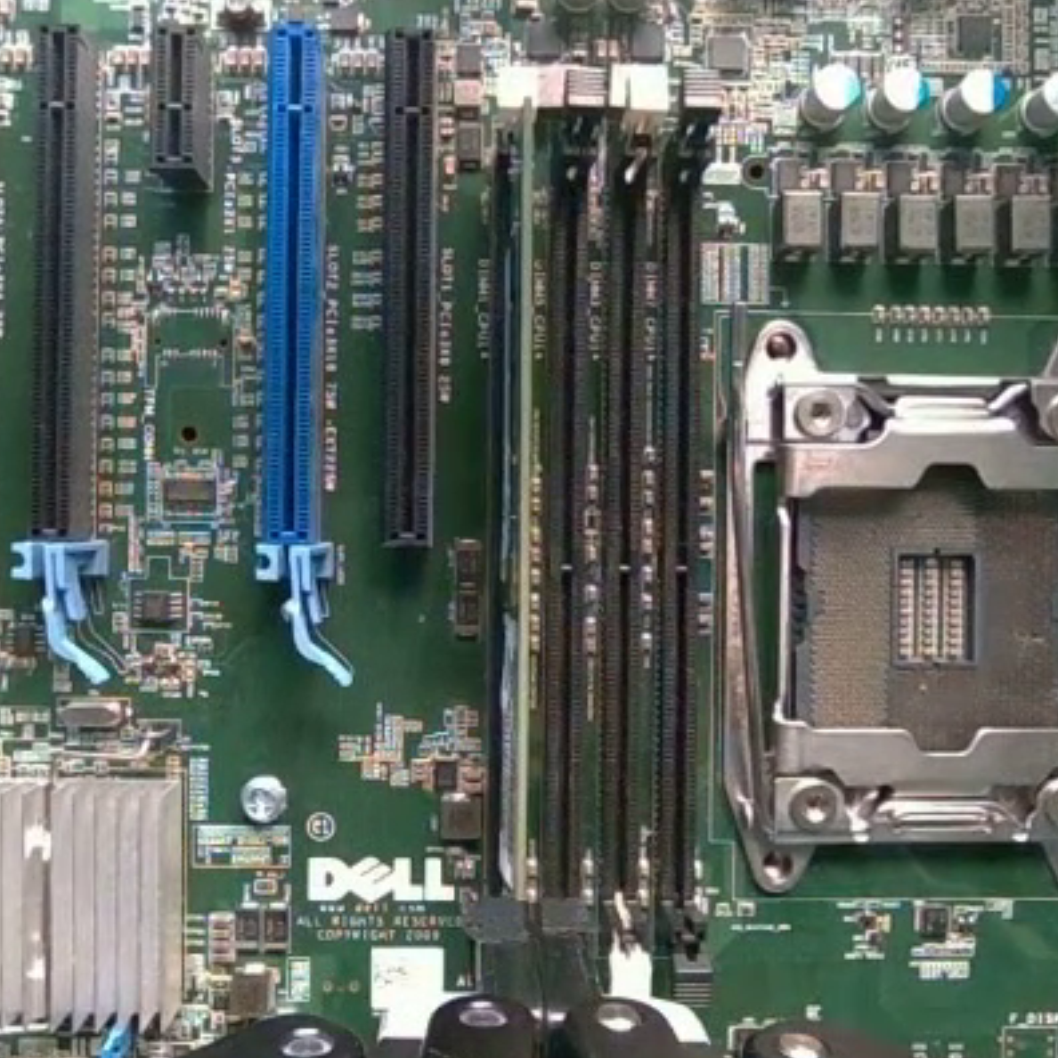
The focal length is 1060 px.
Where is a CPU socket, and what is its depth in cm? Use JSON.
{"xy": [939, 597], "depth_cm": 19.1}
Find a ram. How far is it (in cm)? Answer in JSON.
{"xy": [522, 543], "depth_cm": 18.7}
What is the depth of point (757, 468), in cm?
19.1
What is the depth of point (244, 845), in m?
0.19
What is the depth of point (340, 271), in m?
0.19
